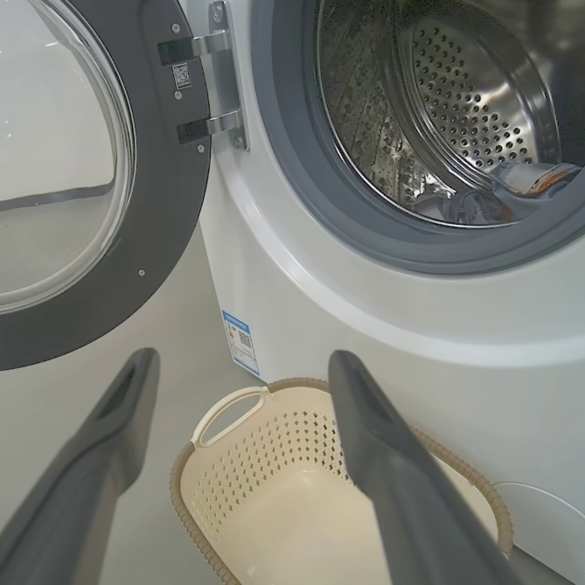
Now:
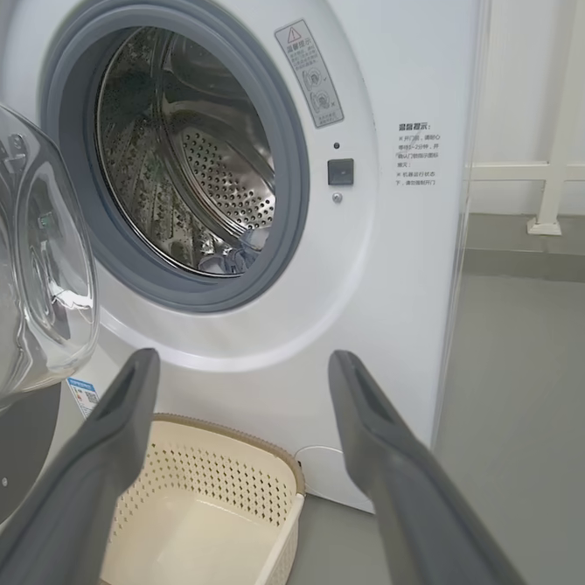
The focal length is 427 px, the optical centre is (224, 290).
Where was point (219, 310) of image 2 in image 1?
[444, 273]
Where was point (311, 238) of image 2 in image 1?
out of view
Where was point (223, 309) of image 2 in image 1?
[451, 273]
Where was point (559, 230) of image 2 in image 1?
out of view
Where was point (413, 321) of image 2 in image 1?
out of view
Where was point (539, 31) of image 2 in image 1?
out of view
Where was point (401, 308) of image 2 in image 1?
out of view
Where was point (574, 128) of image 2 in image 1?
out of view
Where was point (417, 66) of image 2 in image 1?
out of view
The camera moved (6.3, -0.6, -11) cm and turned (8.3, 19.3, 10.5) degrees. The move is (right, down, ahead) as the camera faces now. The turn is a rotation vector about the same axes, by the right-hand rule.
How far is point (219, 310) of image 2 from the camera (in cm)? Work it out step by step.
Match in image 1: (444, 273)
Lens distortion: small
Without the rotation = (444, 273) rotated by (-8.3, -19.3, -10.5) degrees = (284, 310)
Disparity in x = 284 - 219 = 65 px
Pixels from centre = 284 - 224 = 60 px
Depth = (focal length * move right - pixels from centre * move ahead) / disparity = (427 * 6.3 - 60 * (-11)) / 65 = (2690.1 - (-660)) / 65 = 3350.1 / 65 = 51.5 cm
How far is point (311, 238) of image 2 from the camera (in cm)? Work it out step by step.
Match in image 1: out of view, so can't triangulate
Depth ~ 40.6 cm
